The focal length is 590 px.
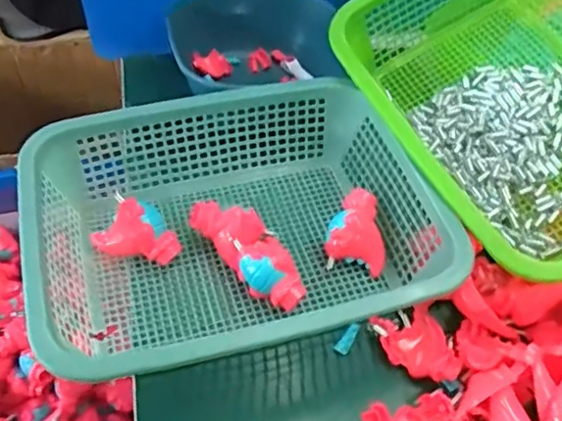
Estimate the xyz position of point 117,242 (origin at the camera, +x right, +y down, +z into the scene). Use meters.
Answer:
(-0.151, 0.029, 0.537)

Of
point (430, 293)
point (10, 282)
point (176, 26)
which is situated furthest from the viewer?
point (10, 282)

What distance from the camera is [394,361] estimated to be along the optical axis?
0.500m

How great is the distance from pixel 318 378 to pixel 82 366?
8.20 inches

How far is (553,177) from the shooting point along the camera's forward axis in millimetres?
589

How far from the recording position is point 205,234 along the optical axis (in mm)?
545

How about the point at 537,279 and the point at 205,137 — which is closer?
the point at 537,279

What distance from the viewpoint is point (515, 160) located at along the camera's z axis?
1.954ft

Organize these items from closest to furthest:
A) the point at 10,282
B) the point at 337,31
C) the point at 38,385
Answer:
the point at 337,31
the point at 38,385
the point at 10,282

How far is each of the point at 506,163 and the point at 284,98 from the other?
0.756ft

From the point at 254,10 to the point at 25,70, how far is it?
738 millimetres

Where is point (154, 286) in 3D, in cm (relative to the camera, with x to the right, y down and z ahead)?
(-11.8, 7.1, 54.3)

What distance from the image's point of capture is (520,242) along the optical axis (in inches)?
22.17

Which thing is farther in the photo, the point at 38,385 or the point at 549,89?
the point at 38,385

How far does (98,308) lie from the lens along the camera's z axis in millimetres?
526

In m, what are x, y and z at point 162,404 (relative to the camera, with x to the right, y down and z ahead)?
(-0.096, 0.158, 0.474)

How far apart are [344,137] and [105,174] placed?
25.0cm

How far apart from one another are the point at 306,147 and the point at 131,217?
0.693 feet

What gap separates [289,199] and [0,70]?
2.983 feet

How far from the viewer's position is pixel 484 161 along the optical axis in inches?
23.43

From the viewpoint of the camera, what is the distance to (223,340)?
42.2 centimetres

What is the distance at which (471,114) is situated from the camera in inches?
24.36

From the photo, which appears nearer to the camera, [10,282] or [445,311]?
[445,311]
